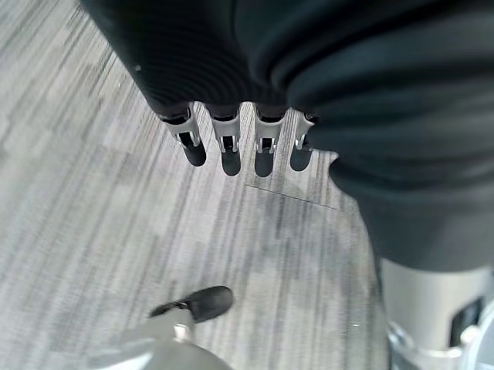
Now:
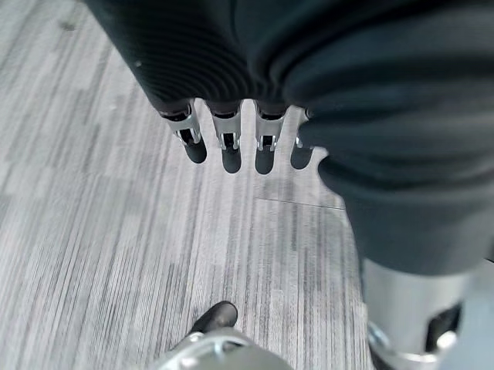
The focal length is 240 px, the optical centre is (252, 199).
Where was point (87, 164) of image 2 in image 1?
[87, 132]
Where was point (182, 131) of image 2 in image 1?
on the gripper
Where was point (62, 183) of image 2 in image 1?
[60, 145]
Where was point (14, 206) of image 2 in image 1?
[10, 160]
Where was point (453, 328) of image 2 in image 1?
on the gripper
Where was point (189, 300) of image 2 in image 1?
[168, 271]
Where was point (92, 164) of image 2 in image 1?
[92, 132]
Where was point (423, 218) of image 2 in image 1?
on the gripper
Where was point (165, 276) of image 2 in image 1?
[148, 246]
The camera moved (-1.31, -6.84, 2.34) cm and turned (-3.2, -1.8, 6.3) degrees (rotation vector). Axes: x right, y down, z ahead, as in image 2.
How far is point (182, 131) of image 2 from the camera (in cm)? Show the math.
In image 1: it moves with the camera, so can't triangulate
Depth by eye: about 13.8 cm
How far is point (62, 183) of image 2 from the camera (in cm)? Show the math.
In image 1: (60, 145)
Lens distortion: small
Corrected for the turn = (60, 145) rotated by (3.2, 1.8, -6.3) degrees = (65, 153)
Shift in y = 153 - 183 = -30 px
Pixels from centre = 153 - 199 = -46 px
Depth = (focal length * move down - pixels from centre * move ahead) / shift = (240 * (-6.84) - (-46) * 2.34) / (-30) = (-1641.6 - (-107.64)) / (-30) = -1533.96 / (-30) = 51.1 cm
